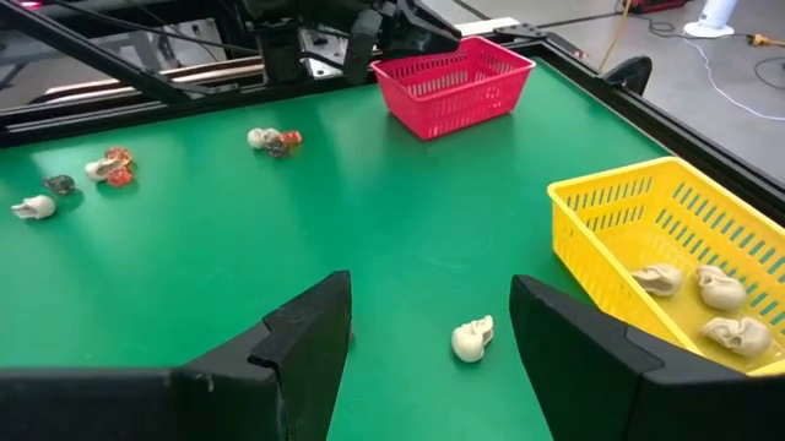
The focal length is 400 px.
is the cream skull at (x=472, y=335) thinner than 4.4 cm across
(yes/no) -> yes
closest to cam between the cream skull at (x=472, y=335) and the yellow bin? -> cream skull
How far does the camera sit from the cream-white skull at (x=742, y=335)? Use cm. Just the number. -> 23.0
